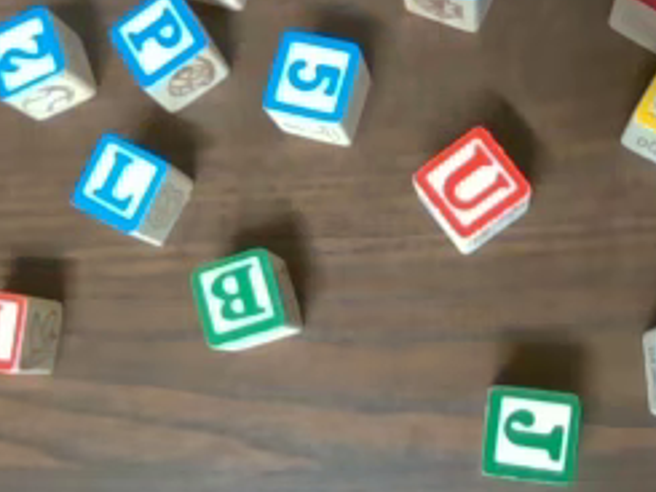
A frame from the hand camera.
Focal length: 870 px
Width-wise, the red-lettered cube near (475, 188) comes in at thirty-one millimetres.
